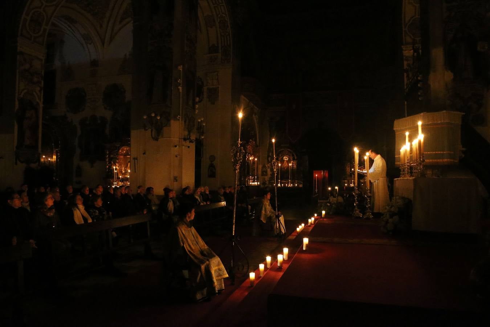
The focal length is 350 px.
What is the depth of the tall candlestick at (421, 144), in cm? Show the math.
Edge pixels: (421, 133), (421, 155)
Actual size ≈ 38.1 cm
Size in pixels = 155 - 133 = 22 px
Distance = focal length * actual size / size in pixels = 350 * 38.1 / 22 = 606.1 cm
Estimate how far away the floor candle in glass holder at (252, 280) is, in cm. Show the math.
Edge pixels: (252, 271), (252, 286)
Actual size ≈ 19.7 cm
Size in pixels = 286 - 271 = 15 px
Distance = focal length * actual size / size in pixels = 350 * 19.7 / 15 = 459.7 cm
